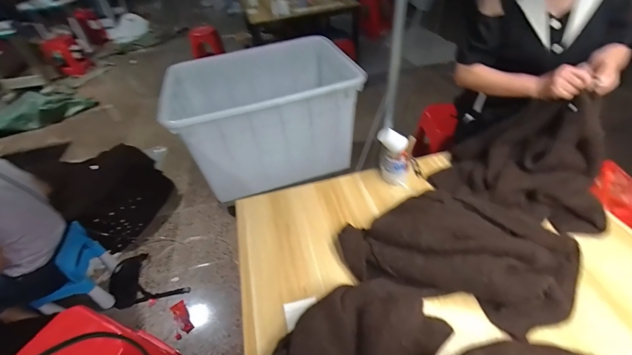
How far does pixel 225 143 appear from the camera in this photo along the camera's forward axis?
4.624 feet

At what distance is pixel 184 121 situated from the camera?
4.051ft

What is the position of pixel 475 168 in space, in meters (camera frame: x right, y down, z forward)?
(0.468, -0.027, 0.876)

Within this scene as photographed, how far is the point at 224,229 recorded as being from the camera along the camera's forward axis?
1774 millimetres

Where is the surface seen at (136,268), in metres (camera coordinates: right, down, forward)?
(-0.926, 0.471, 1.540)

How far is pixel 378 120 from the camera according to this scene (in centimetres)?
100.6

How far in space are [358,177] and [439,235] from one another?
37.0 centimetres

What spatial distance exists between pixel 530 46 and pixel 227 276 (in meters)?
1.543

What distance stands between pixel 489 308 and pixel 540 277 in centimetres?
12.2

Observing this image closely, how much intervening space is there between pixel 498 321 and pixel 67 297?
5.430 ft

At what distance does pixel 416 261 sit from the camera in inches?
27.08

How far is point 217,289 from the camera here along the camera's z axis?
1495 mm

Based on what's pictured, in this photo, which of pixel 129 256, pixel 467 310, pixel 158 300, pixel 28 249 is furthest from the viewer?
pixel 129 256

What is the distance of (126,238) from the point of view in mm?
1714

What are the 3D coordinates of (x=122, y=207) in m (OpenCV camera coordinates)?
(-1.065, 0.167, 1.644)

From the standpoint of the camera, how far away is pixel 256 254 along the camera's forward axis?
0.801 metres

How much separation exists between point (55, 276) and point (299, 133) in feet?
3.916

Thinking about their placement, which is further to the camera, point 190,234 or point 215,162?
point 190,234

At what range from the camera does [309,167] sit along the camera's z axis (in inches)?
65.94

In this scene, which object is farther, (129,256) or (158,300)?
(129,256)

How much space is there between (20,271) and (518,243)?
5.460ft

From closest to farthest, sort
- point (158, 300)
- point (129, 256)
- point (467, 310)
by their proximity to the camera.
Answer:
point (467, 310), point (158, 300), point (129, 256)
